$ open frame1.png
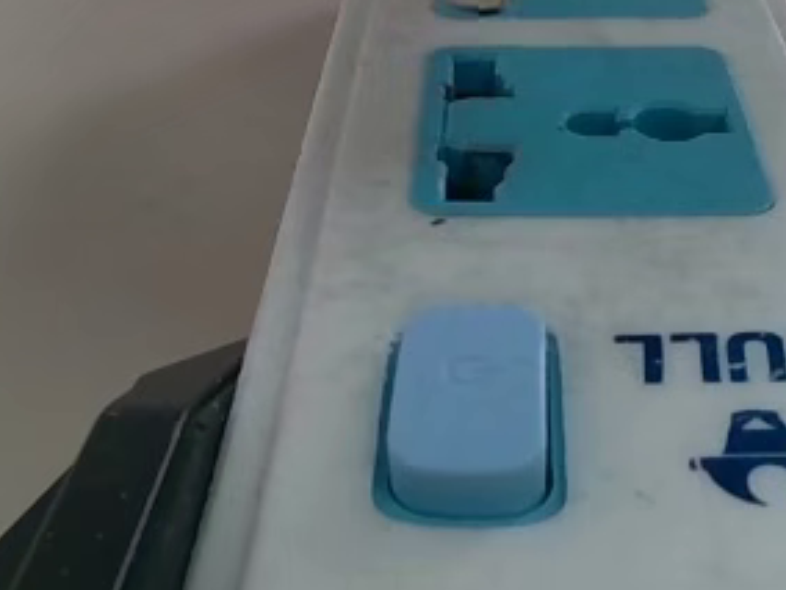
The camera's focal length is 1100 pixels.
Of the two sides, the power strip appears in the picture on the right.
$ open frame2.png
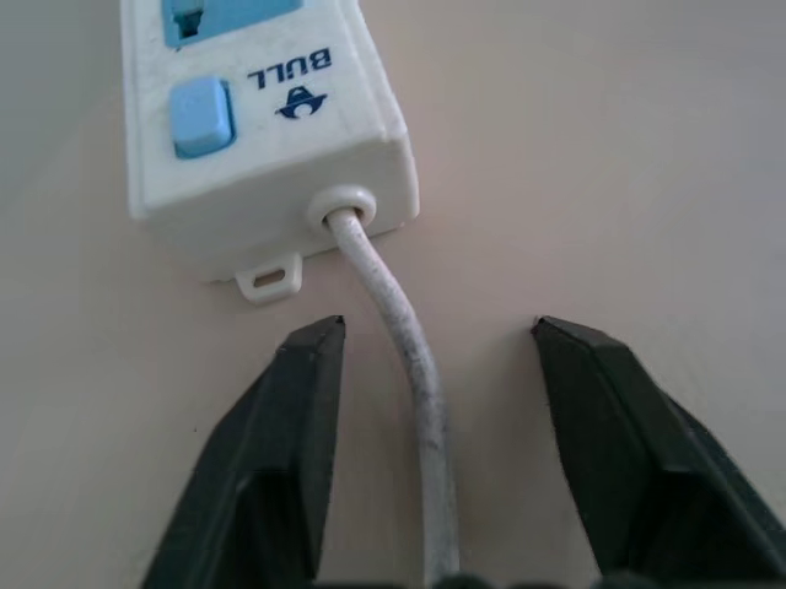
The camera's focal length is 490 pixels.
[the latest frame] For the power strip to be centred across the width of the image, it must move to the right.
